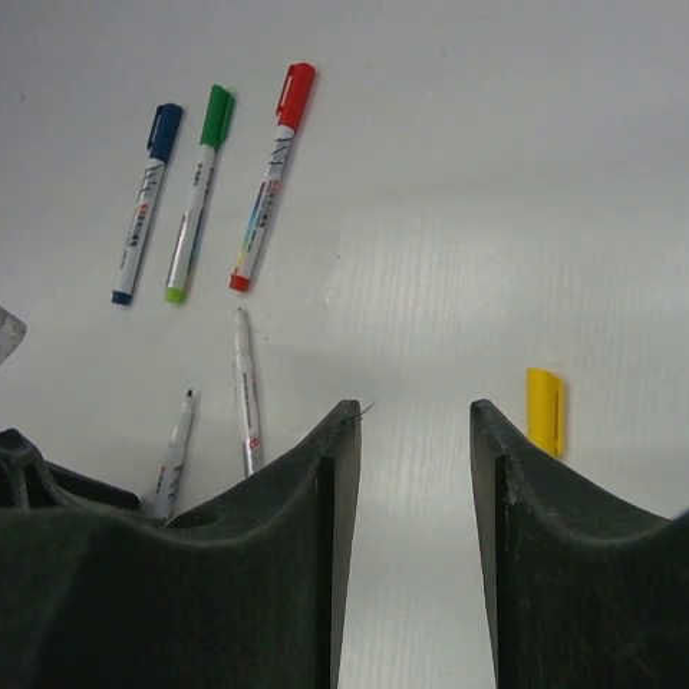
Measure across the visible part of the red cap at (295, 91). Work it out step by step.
Real size ≈ 3.9 cm
Edge pixels: (285, 125), (304, 64)
Size in pixels = sqrt((304 - 285)^2 + (125 - 64)^2) = 64 px
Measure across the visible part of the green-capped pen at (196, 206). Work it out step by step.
Real size ≈ 14.0 cm
Edge pixels: (175, 301), (224, 89)
Size in pixels = sqrt((224 - 175)^2 + (301 - 89)^2) = 218 px
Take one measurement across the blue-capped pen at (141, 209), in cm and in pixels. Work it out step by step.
Real size ≈ 13.9 cm
Edge pixels: (116, 303), (171, 104)
Size in pixels = sqrt((171 - 116)^2 + (303 - 104)^2) = 206 px
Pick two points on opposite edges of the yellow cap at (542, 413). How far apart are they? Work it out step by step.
Real size ≈ 1.5 cm
Edge pixels: (528, 413), (564, 413)
Size in pixels = 564 - 528 = 36 px
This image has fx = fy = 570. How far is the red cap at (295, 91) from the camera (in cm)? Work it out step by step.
Depth = focal length * real size / size in pixels = 570 * 3.9 / 64 = 34.7 cm
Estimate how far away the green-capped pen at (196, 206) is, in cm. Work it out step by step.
Depth = focal length * real size / size in pixels = 570 * 14.0 / 218 = 36.6 cm
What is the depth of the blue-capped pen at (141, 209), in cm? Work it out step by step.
Depth = focal length * real size / size in pixels = 570 * 13.9 / 206 = 38.5 cm
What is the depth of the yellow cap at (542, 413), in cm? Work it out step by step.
Depth = focal length * real size / size in pixels = 570 * 1.5 / 36 = 23.8 cm
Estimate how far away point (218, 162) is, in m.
0.35
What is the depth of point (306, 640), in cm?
7.6
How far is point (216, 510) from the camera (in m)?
0.08
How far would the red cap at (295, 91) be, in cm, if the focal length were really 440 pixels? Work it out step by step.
Depth = focal length * real size / size in pixels = 440 * 3.9 / 64 = 26.8 cm
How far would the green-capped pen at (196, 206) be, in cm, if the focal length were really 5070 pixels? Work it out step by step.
Depth = focal length * real size / size in pixels = 5070 * 14.0 / 218 = 325.6 cm
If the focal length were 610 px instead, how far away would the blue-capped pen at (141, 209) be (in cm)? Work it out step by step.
Depth = focal length * real size / size in pixels = 610 * 13.9 / 206 = 41.2 cm
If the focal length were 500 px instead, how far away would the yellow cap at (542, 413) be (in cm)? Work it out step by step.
Depth = focal length * real size / size in pixels = 500 * 1.5 / 36 = 20.8 cm
